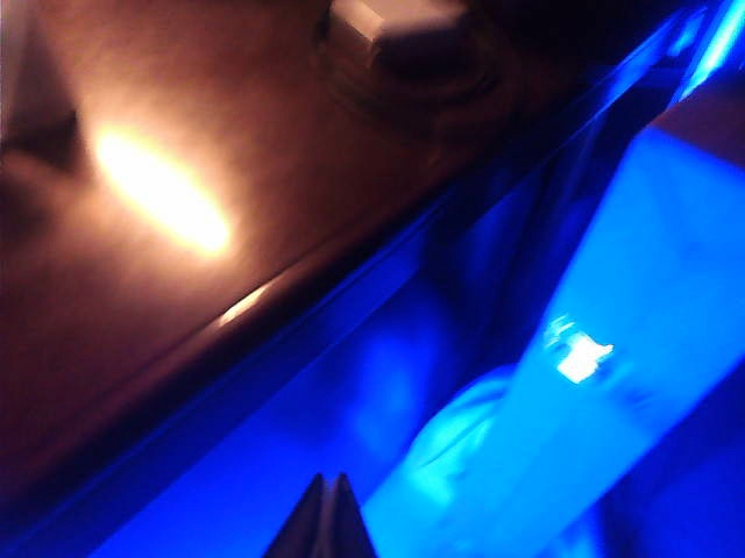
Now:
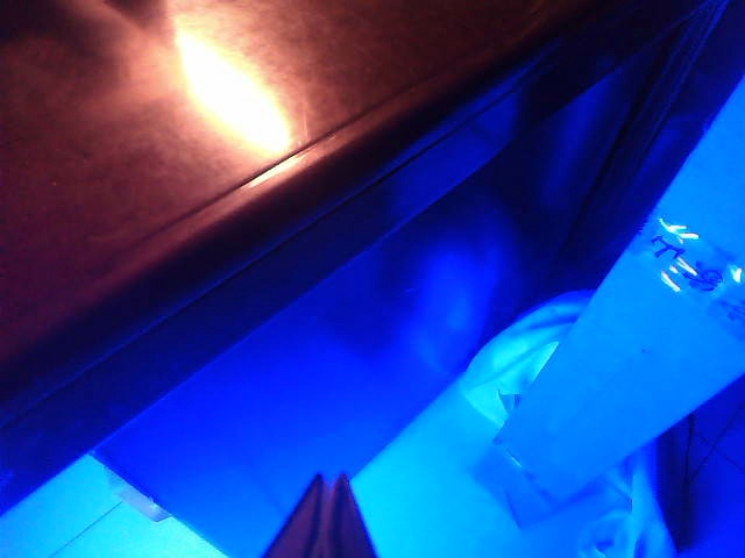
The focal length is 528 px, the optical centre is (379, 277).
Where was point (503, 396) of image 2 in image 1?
[448, 476]
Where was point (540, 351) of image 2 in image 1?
[479, 428]
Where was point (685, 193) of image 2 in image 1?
[572, 296]
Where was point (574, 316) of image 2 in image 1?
[509, 390]
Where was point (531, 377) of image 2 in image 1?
[473, 453]
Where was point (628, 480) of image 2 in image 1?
[572, 552]
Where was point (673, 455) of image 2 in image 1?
[612, 522]
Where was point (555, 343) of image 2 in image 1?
[490, 421]
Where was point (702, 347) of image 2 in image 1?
[605, 428]
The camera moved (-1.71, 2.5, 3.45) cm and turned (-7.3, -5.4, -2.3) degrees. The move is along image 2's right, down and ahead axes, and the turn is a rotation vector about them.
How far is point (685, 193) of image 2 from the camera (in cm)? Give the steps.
Match in image 1: (572, 296)
Lens distortion: small
Without the rotation = (572, 296) rotated by (7.3, 5.4, 2.3) degrees = (632, 237)
Parallax in x = 632 - 685 = -53 px
Pixels from centre = 632 - 379 = 253 px
Depth = (focal length × move right - pixels from centre × move ahead) / parallax = (528 × (-1.71) - 253 × 3.45) / (-53) = (-902.88 - 872.85) / (-53) = -1775.73 / (-53) = 33.5 cm
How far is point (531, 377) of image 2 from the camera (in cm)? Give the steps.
Match in image 1: (473, 453)
Lens distortion: small
Without the rotation = (473, 453) rotated by (7.3, 5.4, 2.3) degrees = (515, 388)
Parallax in x = 515 - 531 = -16 px
Pixels from centre = 515 - 379 = 136 px
Depth = (focal length × move right - pixels from centre × move ahead) / parallax = (528 × (-1.71) - 136 × 3.45) / (-16) = (-902.88 - 469.2) / (-16) = -1372.08 / (-16) = 85.8 cm
